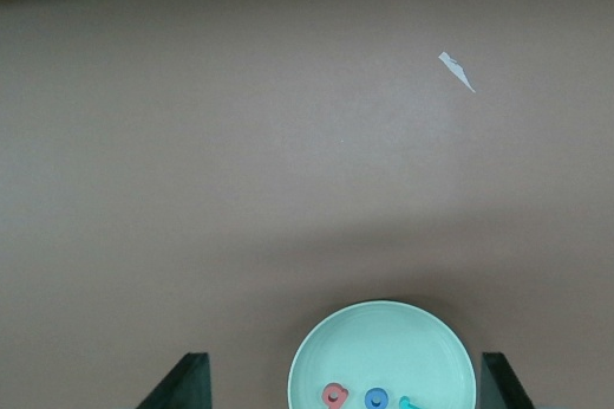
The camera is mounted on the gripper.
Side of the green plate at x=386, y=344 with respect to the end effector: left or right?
From what I can see, right.
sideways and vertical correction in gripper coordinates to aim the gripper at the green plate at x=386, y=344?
It's 22mm to the right and 136mm down.
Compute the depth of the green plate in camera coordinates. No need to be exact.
Roughly 499mm.
